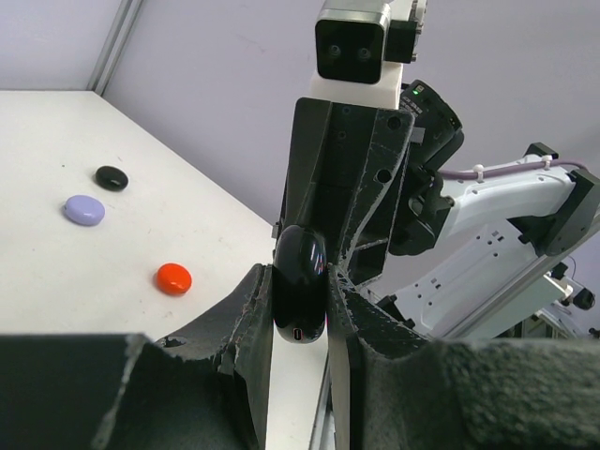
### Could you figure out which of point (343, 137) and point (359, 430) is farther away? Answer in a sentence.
Point (343, 137) is further away.

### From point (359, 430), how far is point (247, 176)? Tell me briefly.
Close to 810 mm.

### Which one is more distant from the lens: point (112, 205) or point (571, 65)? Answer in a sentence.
Point (571, 65) is farther.

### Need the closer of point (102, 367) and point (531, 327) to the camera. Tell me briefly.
Point (102, 367).

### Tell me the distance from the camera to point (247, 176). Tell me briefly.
852 mm from the camera.

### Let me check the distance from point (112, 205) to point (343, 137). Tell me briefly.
459 mm

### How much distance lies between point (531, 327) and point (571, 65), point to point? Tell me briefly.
Somewhere around 2363 mm.

